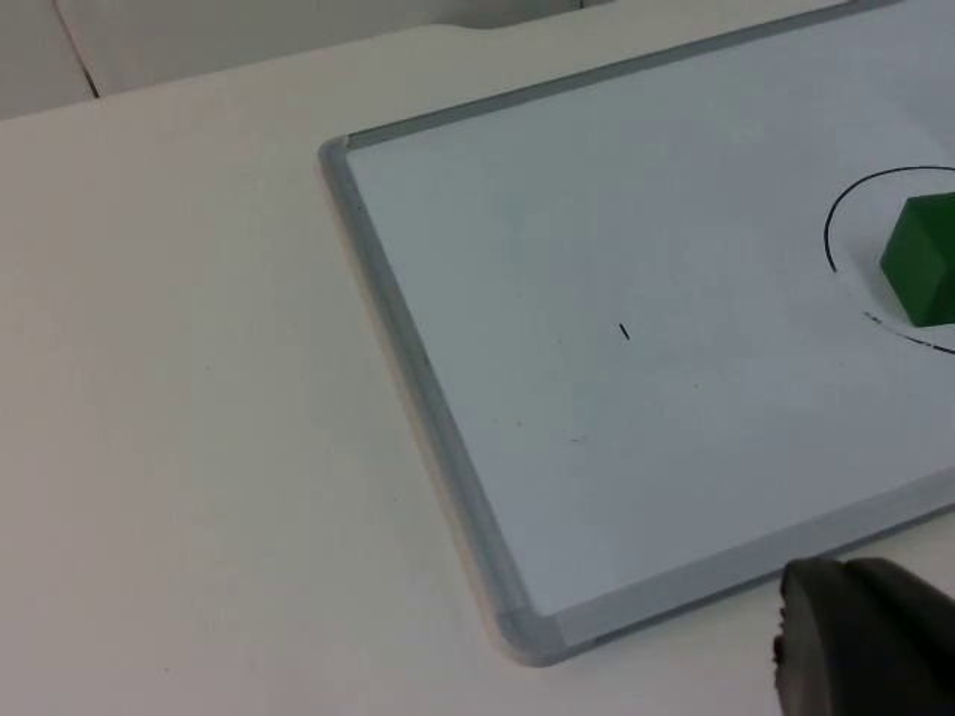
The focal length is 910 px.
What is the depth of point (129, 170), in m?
0.636
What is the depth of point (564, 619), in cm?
40.5
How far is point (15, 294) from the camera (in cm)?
56.3
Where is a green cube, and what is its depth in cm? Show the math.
Location: (919, 252)
Edges: (917, 197), (917, 325)
Apparent size = 325 - 197 = 128 px
Physical size: about 6.8 cm
Distance from the camera = focal length * physical size / apparent size = 910 * 6.8 / 128 = 48.3 cm
